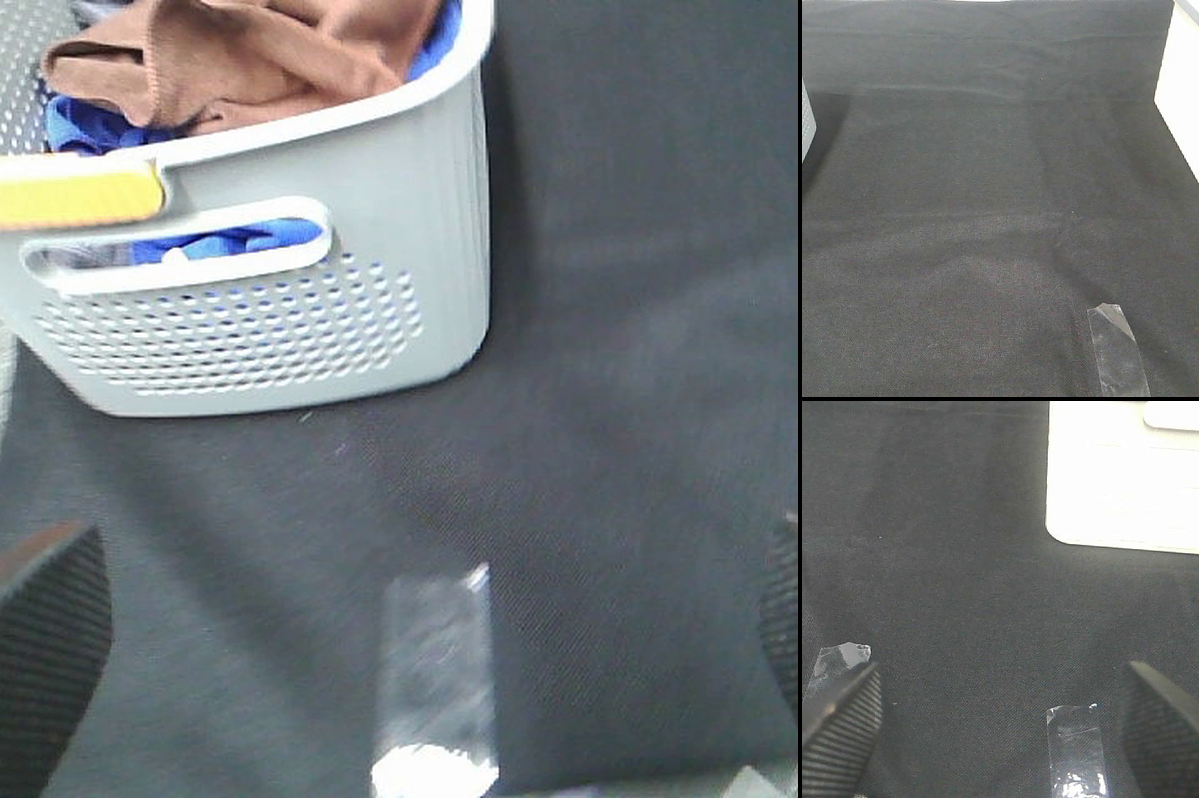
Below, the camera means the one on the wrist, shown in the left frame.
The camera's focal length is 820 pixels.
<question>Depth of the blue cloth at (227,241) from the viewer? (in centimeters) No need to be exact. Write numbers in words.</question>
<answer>Forty-one centimetres</answer>
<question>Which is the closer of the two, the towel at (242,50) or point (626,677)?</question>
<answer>Point (626,677)</answer>
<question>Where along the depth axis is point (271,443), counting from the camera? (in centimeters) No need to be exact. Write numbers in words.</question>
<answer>Forty-three centimetres</answer>
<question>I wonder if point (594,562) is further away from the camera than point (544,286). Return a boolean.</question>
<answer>False</answer>
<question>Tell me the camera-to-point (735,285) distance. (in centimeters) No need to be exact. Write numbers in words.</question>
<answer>Forty-three centimetres</answer>
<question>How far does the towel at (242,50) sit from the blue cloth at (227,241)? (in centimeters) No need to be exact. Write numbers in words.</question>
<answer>Eleven centimetres</answer>
